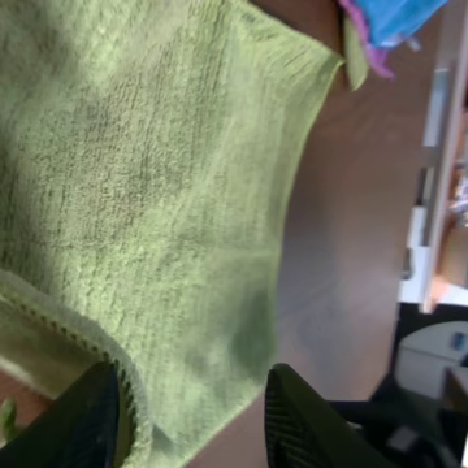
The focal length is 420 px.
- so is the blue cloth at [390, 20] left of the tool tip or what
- no
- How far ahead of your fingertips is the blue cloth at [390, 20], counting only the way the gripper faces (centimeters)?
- ~35.6 centimeters
